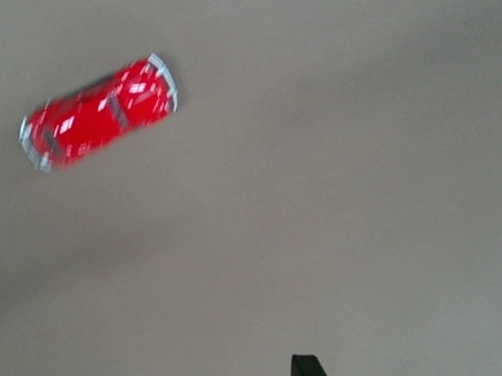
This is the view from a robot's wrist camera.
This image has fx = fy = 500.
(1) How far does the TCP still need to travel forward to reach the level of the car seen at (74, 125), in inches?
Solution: approximately 7.8 inches
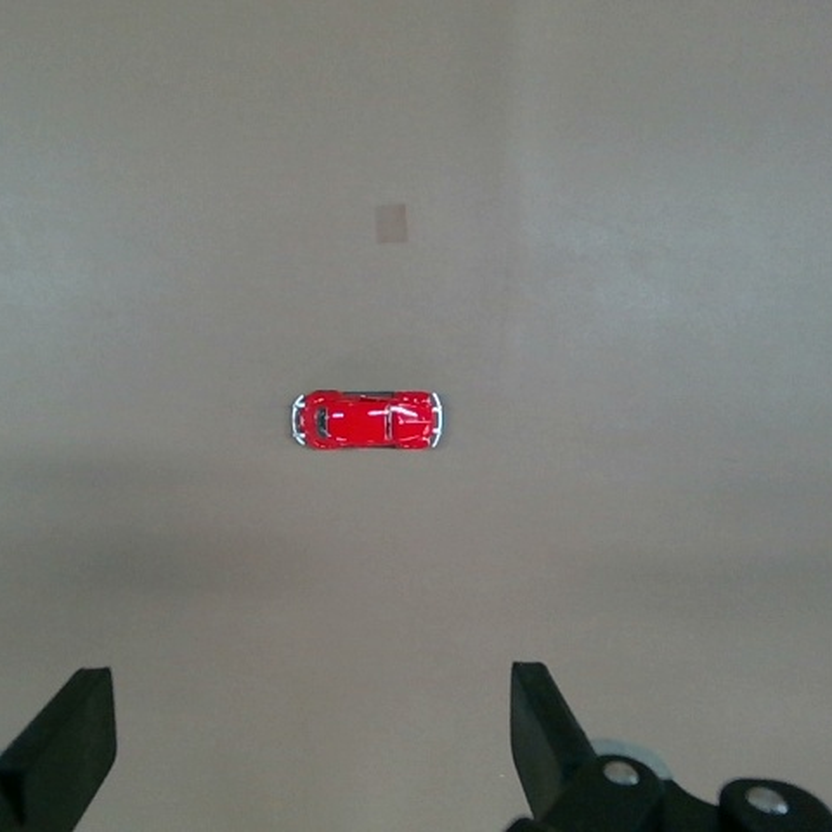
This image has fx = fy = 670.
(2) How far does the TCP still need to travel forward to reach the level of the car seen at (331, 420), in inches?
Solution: approximately 13.8 inches
